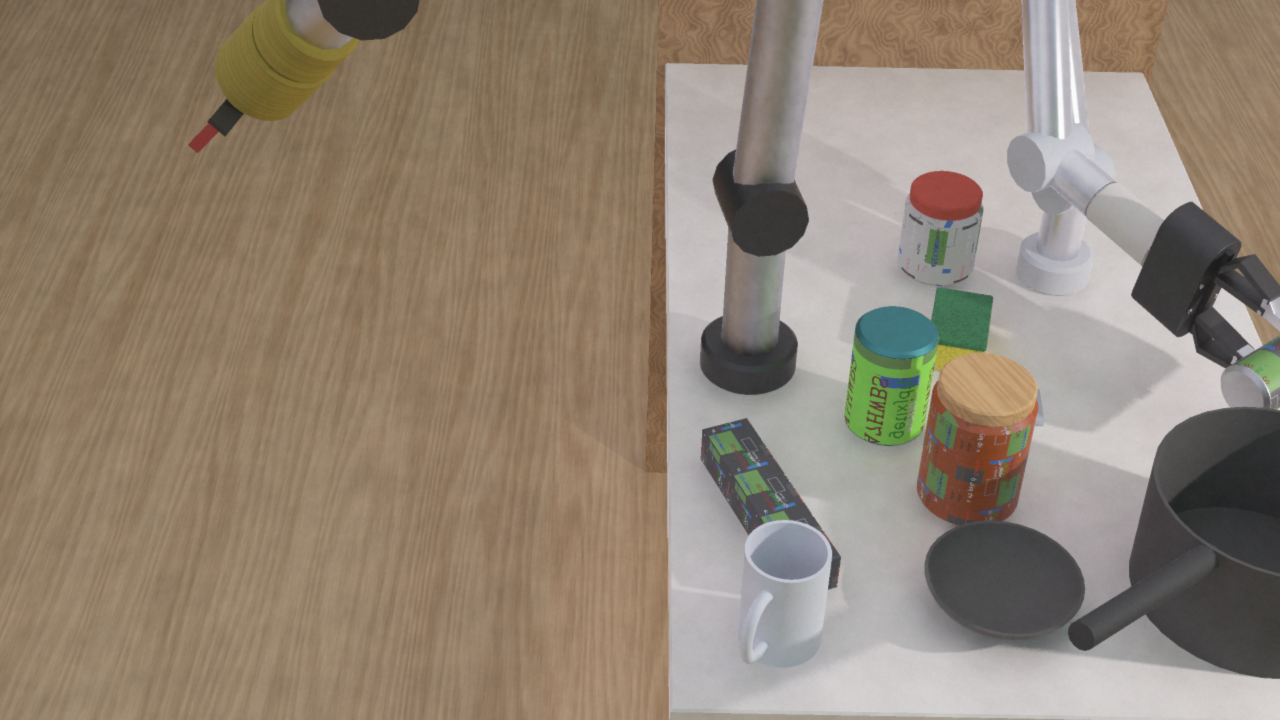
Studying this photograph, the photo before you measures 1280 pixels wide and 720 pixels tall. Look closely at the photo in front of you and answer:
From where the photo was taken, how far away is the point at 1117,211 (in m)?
1.589

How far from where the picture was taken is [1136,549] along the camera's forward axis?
1.413 meters

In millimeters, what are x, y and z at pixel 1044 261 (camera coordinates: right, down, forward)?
(408, -99, 1726)

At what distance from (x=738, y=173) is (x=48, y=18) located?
252.4 centimetres

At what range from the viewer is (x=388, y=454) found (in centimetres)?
254.6

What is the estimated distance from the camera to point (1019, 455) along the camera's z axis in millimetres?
1431

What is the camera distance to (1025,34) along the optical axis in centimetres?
162.8

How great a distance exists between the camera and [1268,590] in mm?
1292

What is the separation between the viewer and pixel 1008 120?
200.4cm

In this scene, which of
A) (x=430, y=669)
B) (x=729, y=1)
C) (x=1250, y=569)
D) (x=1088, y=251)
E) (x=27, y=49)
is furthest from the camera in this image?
(x=27, y=49)

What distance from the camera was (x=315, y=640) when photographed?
2.262 m

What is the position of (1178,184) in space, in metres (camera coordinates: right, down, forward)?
(0.600, -0.196, 1.904)

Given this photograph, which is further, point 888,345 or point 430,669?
point 430,669

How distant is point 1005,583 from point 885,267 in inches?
17.82

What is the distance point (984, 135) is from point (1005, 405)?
655 mm

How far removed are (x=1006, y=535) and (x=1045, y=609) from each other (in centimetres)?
7.4

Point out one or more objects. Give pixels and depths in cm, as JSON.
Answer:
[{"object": "mug", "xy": [783, 604], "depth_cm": 130.6}]

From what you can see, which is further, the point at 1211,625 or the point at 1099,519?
the point at 1099,519
